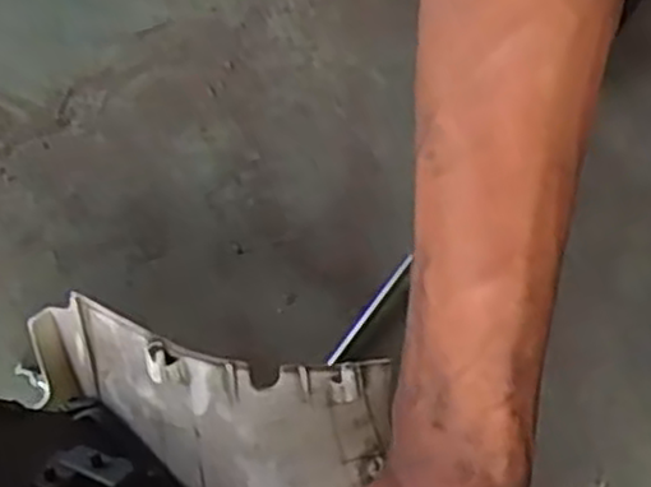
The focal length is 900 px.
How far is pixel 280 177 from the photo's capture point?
23.16 inches

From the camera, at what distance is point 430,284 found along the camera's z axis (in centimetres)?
29.7

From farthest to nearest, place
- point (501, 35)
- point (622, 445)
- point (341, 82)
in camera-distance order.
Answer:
point (341, 82) → point (622, 445) → point (501, 35)

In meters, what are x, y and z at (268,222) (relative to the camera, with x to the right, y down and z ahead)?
(-0.035, -0.013, 0.572)

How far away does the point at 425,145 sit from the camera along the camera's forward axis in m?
0.30

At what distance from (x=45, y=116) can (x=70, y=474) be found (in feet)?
0.87

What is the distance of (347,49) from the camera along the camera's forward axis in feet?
2.04

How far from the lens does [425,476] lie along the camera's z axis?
0.28 metres

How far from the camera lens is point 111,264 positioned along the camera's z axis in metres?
0.56

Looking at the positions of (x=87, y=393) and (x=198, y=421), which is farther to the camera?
(x=87, y=393)

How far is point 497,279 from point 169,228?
0.33 metres

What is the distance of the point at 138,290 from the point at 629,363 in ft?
1.00

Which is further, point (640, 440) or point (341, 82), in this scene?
point (341, 82)

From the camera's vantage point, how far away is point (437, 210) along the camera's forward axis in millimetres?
295

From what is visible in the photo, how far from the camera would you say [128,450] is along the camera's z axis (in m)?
0.48

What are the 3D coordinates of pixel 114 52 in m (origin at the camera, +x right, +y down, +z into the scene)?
(-0.142, -0.129, 0.632)

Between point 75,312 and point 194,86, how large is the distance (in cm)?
20.5

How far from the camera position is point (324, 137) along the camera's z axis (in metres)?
0.60

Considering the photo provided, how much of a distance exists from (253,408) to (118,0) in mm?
340

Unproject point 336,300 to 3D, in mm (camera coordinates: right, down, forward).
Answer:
(7, 35, 548)

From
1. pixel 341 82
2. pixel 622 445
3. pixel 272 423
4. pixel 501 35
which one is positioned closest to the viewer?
pixel 501 35

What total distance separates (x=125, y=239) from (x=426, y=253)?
312mm

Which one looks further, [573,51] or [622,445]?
[622,445]
